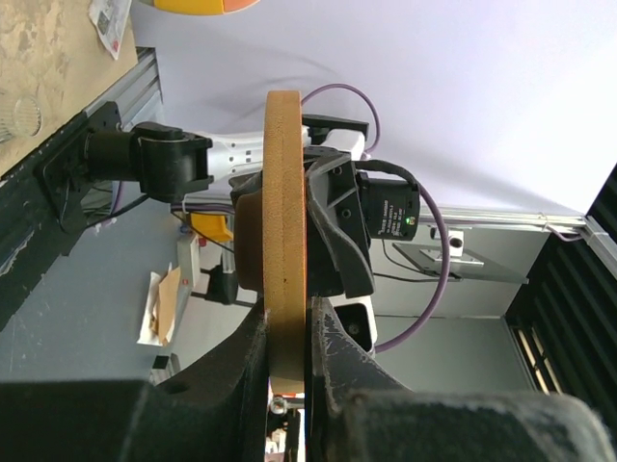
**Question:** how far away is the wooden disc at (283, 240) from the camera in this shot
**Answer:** 5 inches.

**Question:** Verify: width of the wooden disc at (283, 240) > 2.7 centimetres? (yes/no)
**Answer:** No.

